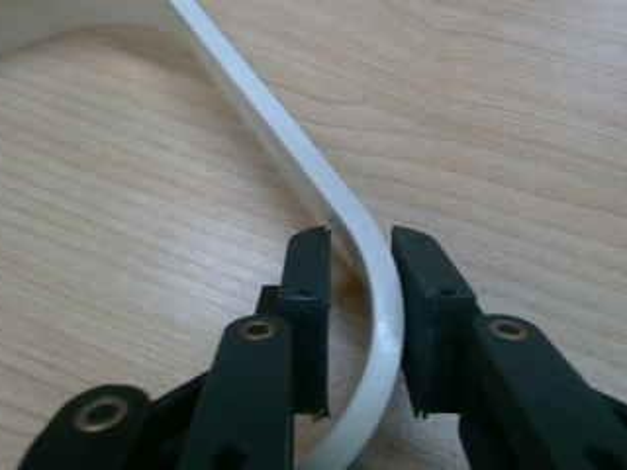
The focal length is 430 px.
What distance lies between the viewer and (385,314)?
8.2 cm

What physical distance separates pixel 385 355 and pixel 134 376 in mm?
70

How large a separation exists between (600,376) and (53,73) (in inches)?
7.82

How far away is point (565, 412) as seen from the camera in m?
0.05

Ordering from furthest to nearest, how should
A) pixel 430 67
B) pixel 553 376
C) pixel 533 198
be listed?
pixel 430 67, pixel 533 198, pixel 553 376

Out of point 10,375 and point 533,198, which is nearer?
point 10,375

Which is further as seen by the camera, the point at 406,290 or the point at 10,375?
the point at 10,375

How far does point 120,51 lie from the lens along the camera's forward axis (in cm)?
15.6

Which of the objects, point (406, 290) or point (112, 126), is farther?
point (112, 126)

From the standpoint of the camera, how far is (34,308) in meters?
0.12

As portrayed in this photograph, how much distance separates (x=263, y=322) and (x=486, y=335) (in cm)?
3.6

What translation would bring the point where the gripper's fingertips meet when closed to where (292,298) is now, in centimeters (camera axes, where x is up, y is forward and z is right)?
(-0.4, -4.0, -1.5)

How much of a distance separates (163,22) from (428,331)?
14.6 cm

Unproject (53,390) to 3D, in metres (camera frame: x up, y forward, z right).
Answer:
(-0.040, 0.111, -0.067)

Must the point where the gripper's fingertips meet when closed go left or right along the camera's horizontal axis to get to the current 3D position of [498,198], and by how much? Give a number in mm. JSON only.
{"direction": "right", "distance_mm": 47}

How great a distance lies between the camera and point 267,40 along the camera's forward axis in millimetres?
159

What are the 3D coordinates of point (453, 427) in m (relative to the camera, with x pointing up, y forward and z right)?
(-0.048, 0.104, 0.035)

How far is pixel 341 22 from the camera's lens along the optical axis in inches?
6.42

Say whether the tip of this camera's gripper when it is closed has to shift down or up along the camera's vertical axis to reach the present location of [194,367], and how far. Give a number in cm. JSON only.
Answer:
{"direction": "down", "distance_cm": 2.8}

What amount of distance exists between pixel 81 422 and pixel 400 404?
0.232 feet

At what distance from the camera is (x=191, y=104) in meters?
0.15

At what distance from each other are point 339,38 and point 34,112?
111mm

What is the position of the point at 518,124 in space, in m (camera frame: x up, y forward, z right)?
(0.038, 0.144, 0.070)

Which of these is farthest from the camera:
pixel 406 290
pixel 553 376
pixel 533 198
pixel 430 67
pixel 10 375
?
pixel 430 67

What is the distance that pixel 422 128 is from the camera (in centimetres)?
14.3

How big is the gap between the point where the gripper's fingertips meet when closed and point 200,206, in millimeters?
51

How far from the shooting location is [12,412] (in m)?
0.11
